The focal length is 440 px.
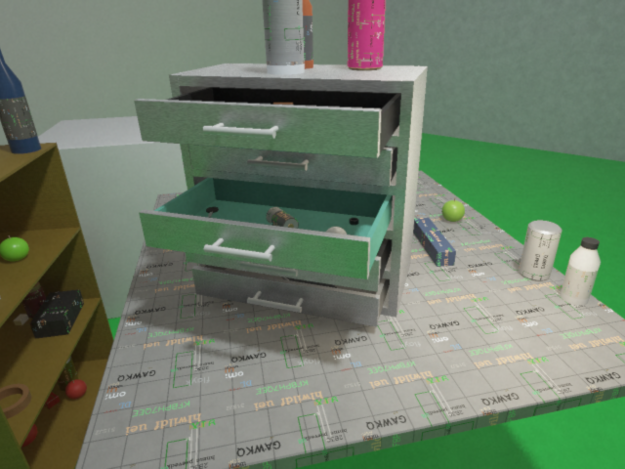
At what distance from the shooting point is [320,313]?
2.747 feet

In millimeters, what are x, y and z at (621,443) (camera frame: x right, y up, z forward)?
(958, -646, 1336)

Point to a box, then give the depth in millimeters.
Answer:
(434,242), 1056 millimeters

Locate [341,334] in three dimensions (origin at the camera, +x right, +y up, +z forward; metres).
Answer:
(0.054, -0.188, 0.823)

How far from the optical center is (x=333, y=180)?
768mm

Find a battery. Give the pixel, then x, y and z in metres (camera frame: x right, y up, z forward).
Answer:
(280, 218), at (-0.055, 0.028, 0.766)

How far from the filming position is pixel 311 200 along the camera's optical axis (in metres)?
0.86

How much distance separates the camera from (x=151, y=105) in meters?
0.68

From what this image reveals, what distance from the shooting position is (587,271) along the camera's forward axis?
0.85 meters

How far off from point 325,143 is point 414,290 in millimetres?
464

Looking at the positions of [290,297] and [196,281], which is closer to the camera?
[290,297]

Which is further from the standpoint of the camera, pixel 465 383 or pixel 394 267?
pixel 394 267

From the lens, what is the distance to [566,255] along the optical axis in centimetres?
237.3

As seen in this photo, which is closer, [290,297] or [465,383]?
[465,383]

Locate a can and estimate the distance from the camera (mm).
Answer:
(539, 250), 932 mm

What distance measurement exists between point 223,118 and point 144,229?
0.778 ft

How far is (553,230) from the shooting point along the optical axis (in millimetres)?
919

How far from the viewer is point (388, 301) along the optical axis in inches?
34.76

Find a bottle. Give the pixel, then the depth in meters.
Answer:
(581, 273), 0.852 meters

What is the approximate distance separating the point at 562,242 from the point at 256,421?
7.927 ft

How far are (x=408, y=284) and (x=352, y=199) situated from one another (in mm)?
264
